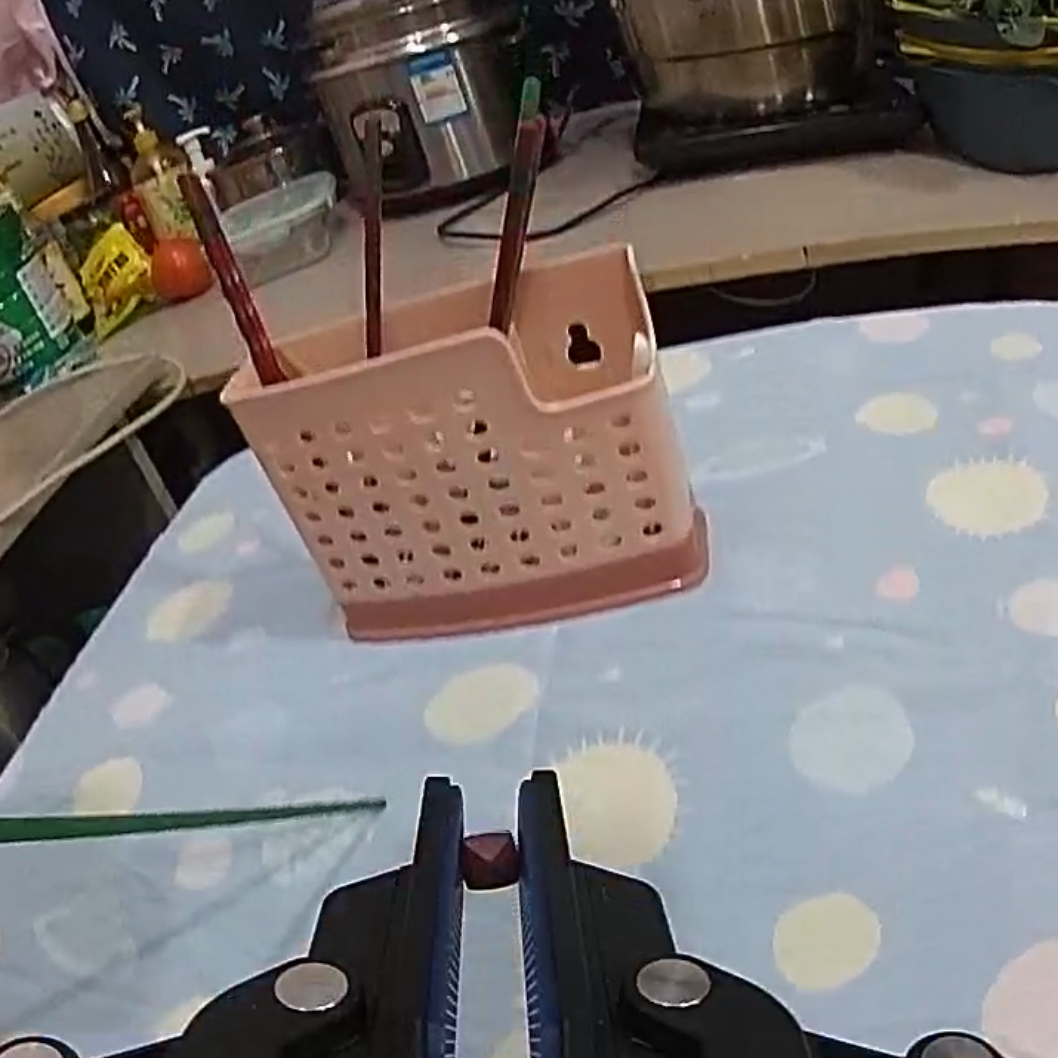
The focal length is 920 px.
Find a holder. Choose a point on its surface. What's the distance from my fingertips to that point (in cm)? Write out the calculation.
Where the fingertips would meet: pixel (502, 834), depth ≈ 12.9 cm
Holder: pixel (475, 492), depth ≈ 39.4 cm
Forward = object depth − fingertip depth = 39.4 − 12.9 = 26.5 cm
Right of the fingertips ≈ -0.9 cm
Down from the fingertips ≈ -7.5 cm
Distance = √(forward² + right² + down²) = √(26.5² + (-0.9)² + (-7.5)²) = 27.6 cm
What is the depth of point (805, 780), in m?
0.31
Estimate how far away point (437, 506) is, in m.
0.40
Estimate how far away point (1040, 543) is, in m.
0.36
